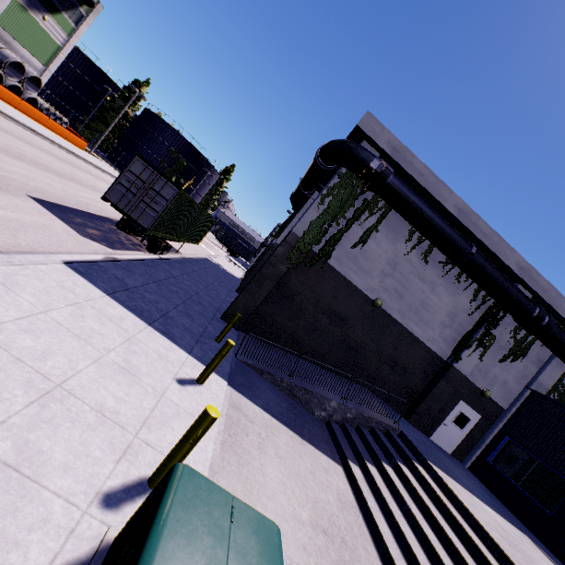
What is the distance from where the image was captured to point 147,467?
3.87 meters

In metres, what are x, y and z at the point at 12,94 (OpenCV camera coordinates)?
(-22.13, -15.43, 24.23)

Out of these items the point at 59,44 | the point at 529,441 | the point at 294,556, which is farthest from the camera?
the point at 59,44

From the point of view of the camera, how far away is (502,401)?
48.4 feet

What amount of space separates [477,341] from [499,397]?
11.8ft

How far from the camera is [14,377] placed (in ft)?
12.0

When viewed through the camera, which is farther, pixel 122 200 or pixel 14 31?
pixel 14 31

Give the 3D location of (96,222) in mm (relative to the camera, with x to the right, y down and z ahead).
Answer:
(-8446, -2725, 13394)

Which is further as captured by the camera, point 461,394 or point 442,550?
point 461,394

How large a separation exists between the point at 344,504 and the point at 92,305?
7134 mm

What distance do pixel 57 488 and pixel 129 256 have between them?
963 centimetres

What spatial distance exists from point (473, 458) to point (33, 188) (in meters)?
23.0

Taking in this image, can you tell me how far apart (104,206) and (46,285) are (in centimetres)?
1388

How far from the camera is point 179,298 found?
11259 millimetres

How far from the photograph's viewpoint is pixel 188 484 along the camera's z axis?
105 inches

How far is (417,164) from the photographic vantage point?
1257 centimetres

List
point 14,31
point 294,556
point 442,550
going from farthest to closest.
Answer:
point 14,31 → point 442,550 → point 294,556

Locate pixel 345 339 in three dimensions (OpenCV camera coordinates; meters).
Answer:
(2.99, 2.71, 14.01)

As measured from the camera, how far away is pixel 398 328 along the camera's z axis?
1421 cm

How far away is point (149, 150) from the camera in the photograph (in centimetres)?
5417

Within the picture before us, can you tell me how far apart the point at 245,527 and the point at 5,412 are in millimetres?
2875

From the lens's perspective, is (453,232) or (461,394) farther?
(461,394)

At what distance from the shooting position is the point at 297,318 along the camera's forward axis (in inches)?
539
